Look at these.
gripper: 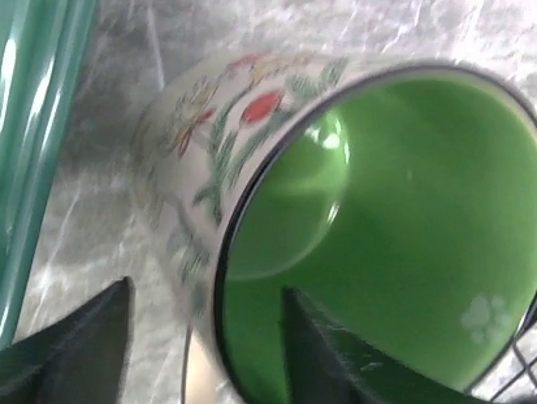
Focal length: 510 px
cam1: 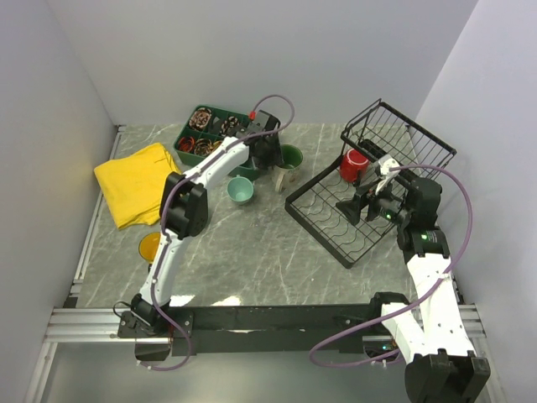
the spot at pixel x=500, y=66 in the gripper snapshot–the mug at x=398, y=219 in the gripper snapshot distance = 5.0 in
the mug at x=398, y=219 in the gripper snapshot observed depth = 7.2 in
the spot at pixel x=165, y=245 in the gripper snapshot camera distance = 5.3 in
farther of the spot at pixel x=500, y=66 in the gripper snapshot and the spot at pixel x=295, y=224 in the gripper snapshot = The spot at pixel x=500, y=66 in the gripper snapshot
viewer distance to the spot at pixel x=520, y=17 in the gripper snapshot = 10.2 in
